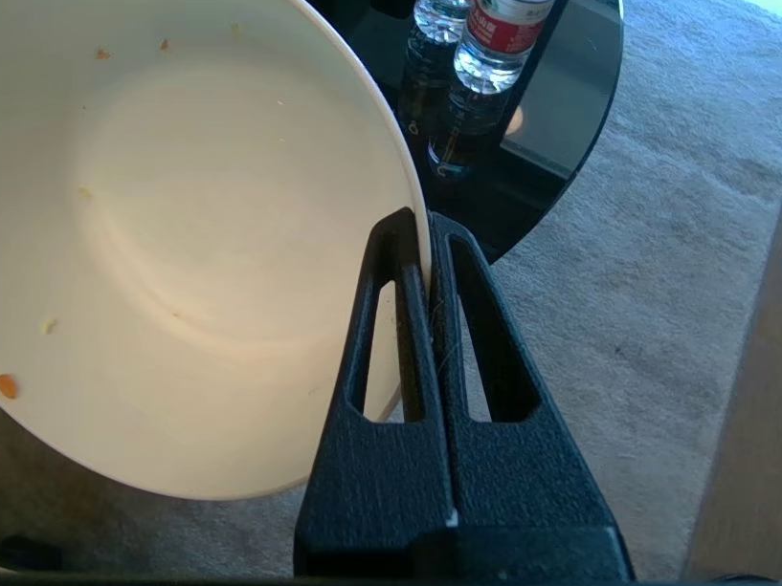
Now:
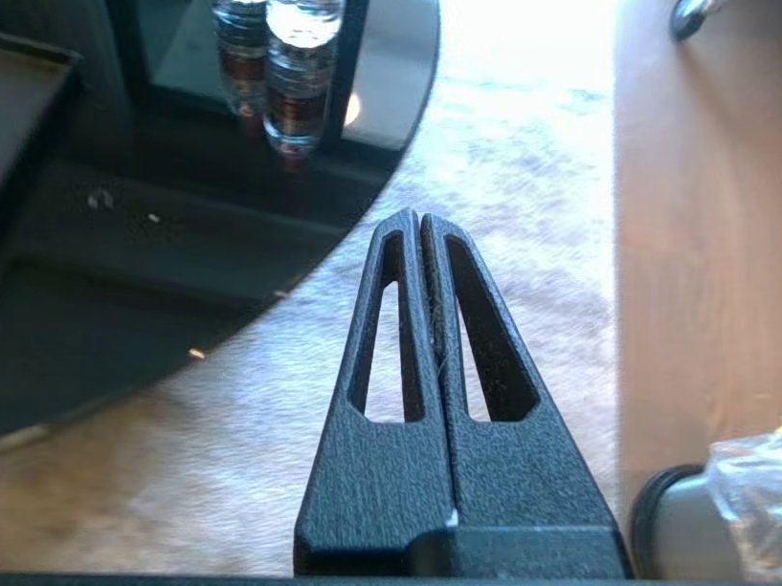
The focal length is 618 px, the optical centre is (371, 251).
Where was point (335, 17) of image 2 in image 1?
[516, 71]
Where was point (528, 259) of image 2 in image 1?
[649, 324]
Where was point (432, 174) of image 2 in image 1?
[574, 217]
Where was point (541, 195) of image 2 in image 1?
[681, 263]
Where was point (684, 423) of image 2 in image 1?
[773, 536]
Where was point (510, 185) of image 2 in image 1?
[651, 246]
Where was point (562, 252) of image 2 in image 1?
[686, 326]
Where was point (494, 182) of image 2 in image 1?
[635, 239]
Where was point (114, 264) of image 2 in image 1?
hidden
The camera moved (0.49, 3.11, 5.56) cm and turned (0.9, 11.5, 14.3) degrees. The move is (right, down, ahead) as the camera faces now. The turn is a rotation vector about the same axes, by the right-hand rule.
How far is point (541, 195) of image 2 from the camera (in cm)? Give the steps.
Match in image 1: (681, 263)
Lens distortion: small
Without the rotation = (681, 263) rotated by (-0.9, -11.5, -14.3) degrees = (534, 215)
Disparity in y = 215 − 195 = 20 px
Pixels from centre = 215 − 251 = -36 px
Depth = (focal length × move down − pixels from centre × move ahead) ÷ disparity = (618 × 3.11 − (-36) × 5.56) ÷ 20 = (1921.98 − (-200.16)) ÷ 20 = 2122.14 ÷ 20 = 106.1 cm
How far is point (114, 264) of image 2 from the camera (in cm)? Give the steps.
Match in image 1: hidden, so can't triangulate
Depth by eye ≈ 41.7 cm
